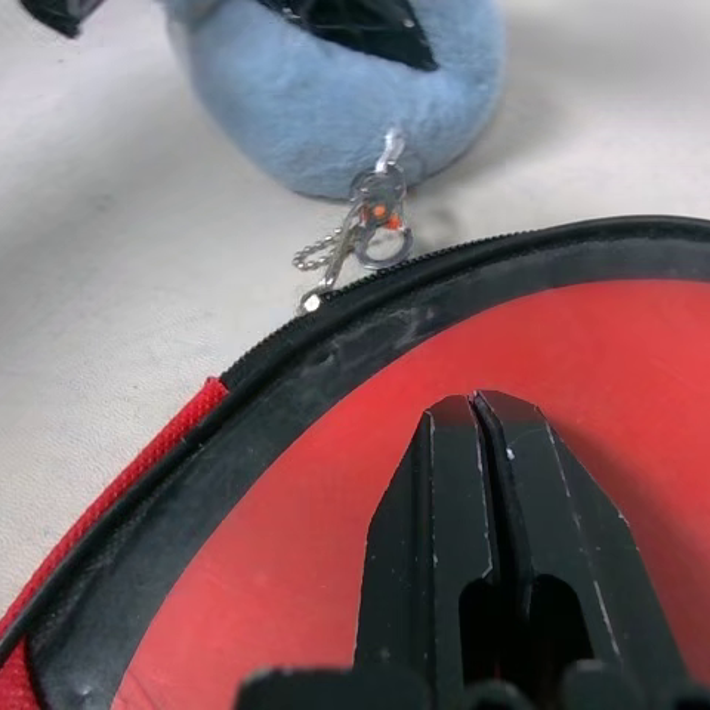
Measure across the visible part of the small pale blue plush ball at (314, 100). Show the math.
Real span ~ 7.8 cm
Opposite edges: (201, 100), (496, 100)
Apparent span = 496 - 201 = 295 px
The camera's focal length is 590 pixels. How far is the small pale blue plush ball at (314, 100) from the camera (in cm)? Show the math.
Distance = focal length * real span / apparent span = 590 * 7.8 / 295 = 15.6 cm
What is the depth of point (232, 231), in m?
0.167
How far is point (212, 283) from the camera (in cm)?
15.7
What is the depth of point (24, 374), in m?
0.146
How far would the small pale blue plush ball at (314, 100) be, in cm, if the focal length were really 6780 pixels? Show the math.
Distance = focal length * real span / apparent span = 6780 * 7.8 / 295 = 179.3 cm
